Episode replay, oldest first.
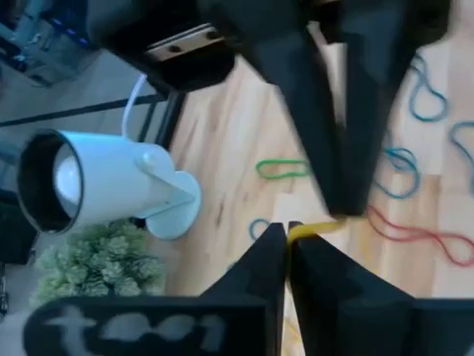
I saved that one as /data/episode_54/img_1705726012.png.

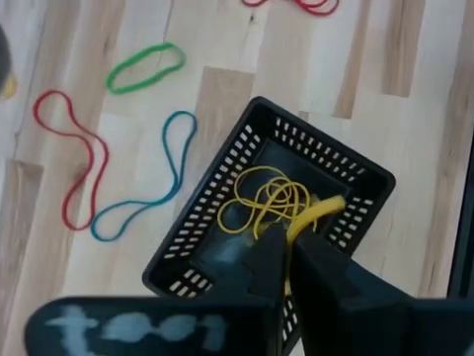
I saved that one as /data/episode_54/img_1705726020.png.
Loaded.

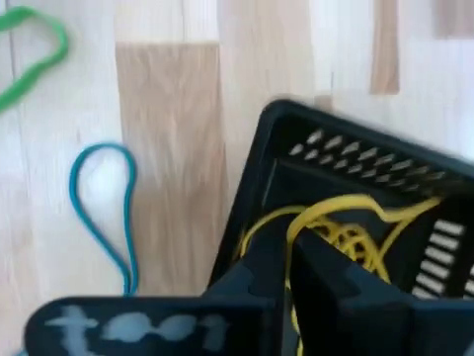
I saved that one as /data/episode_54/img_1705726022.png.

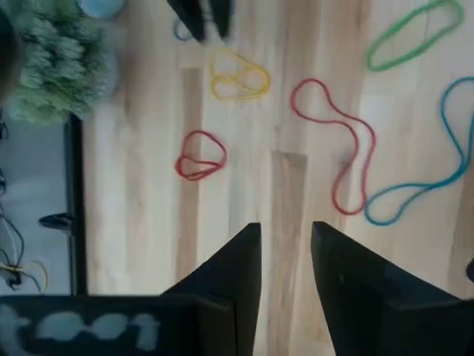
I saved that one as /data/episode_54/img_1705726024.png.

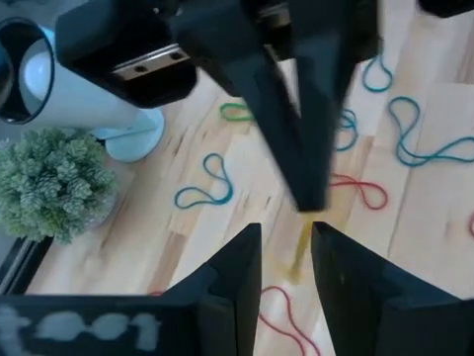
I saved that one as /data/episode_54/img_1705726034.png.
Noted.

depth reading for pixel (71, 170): 14.5 inches
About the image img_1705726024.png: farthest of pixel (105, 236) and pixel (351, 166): Pixel (105, 236)
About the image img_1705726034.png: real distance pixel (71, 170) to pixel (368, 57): 13.3 inches
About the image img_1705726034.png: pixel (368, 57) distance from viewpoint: 5.3 inches
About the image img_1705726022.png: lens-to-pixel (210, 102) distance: 5.9 inches
